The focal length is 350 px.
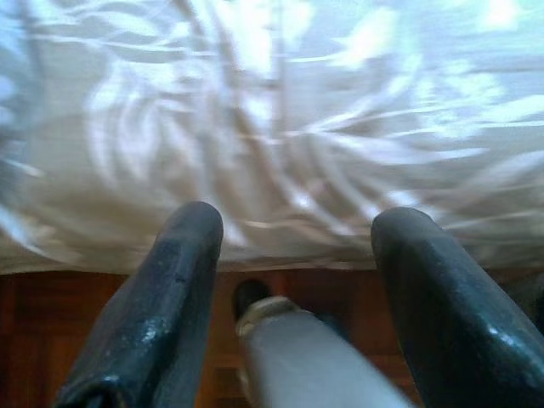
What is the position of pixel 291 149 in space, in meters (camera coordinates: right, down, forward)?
(0.014, -0.038, 0.238)

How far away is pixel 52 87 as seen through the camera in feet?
0.791

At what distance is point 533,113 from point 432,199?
91 mm

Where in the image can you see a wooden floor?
[51, 340]

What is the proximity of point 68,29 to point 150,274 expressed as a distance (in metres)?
0.258

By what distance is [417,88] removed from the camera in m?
0.238

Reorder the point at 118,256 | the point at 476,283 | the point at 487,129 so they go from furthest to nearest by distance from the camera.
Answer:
1. the point at 118,256
2. the point at 487,129
3. the point at 476,283

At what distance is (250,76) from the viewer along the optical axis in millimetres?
240

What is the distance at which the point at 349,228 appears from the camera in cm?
25.5

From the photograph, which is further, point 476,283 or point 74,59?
point 74,59

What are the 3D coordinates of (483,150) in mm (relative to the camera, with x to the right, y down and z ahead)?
(149, -37, 236)

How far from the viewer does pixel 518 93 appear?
0.776 feet

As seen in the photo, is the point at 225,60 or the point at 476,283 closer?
the point at 476,283

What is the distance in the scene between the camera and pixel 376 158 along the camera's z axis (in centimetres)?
23.9

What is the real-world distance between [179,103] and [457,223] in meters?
0.224

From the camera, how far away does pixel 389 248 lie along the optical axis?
90mm

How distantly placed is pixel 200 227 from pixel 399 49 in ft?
0.731

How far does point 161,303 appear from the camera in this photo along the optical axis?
0.191ft
